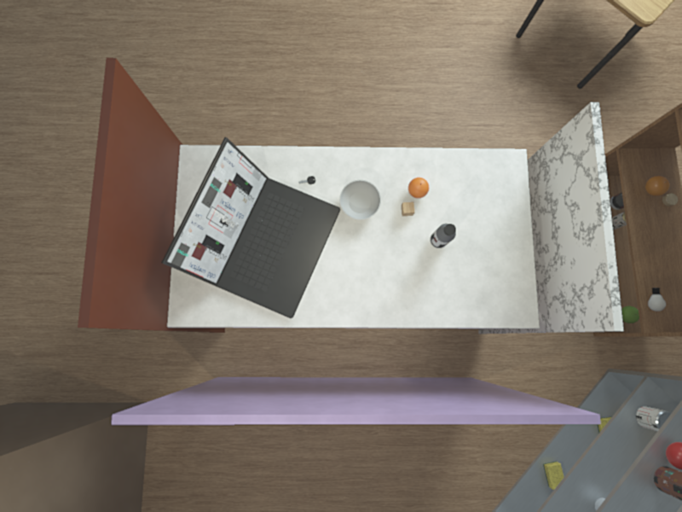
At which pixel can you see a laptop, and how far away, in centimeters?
(251, 234), 126.8 centimeters

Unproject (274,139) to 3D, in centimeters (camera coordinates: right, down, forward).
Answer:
(-30.2, -53.2, 205.3)

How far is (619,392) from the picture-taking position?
186.7 cm

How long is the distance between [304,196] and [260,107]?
982 millimetres

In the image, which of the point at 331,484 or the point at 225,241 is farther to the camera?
the point at 331,484

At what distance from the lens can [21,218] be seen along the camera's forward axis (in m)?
1.963

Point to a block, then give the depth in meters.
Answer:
(407,209), 1.269 meters

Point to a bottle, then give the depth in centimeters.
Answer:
(443,235), 118.3 centimeters

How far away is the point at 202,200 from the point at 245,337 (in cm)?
92.5

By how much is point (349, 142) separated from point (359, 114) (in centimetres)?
14.7

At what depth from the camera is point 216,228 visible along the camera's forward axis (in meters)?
1.174

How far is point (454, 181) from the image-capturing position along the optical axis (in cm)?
132.1

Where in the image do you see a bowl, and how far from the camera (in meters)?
[360, 200], 1.300 meters

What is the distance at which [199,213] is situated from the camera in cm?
110.5

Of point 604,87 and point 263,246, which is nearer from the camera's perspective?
point 263,246

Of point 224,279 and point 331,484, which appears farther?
point 331,484

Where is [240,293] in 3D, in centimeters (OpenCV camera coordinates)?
(-27.6, 10.4, 123.7)

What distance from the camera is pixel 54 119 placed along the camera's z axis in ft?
6.719

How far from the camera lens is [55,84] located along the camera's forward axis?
207.8 cm

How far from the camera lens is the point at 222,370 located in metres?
1.867

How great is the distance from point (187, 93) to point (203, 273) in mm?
1257
